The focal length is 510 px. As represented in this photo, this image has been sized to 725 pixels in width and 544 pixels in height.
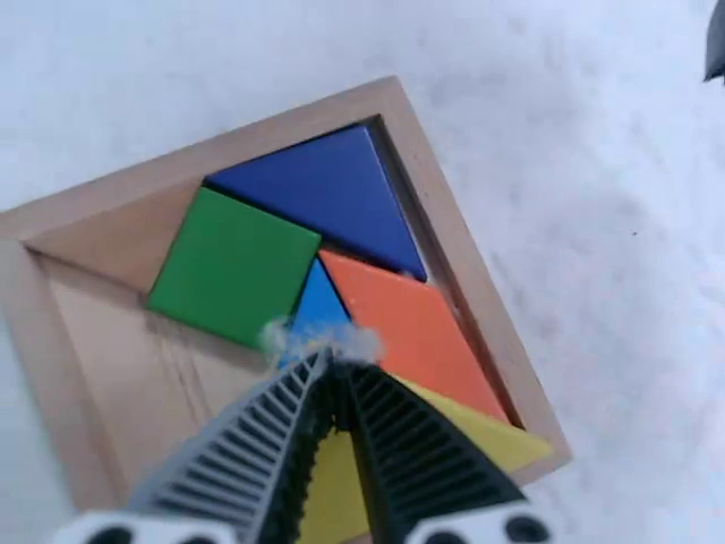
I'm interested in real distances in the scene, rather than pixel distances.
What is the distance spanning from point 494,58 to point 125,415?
0.439 ft

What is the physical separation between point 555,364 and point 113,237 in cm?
11.8

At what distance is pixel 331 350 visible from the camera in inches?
4.52

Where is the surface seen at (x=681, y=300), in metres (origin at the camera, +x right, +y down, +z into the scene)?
(0.092, 0.010, 0.143)

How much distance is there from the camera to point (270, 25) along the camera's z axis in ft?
0.461

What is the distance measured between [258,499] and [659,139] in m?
0.139

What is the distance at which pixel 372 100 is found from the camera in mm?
137

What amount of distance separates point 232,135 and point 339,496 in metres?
0.094

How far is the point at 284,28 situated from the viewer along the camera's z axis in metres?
0.141

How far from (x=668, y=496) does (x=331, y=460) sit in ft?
0.304

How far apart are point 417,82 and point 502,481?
4.06 inches

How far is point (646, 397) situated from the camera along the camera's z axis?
14.0 centimetres

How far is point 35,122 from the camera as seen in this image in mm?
133

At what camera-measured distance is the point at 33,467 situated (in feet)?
0.406

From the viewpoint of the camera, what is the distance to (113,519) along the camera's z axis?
72 mm

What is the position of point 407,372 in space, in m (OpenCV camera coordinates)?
(0.014, 0.026, 0.128)

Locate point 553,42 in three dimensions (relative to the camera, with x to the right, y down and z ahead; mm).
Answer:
(56, -62, 144)

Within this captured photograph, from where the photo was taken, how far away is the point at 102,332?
126 millimetres
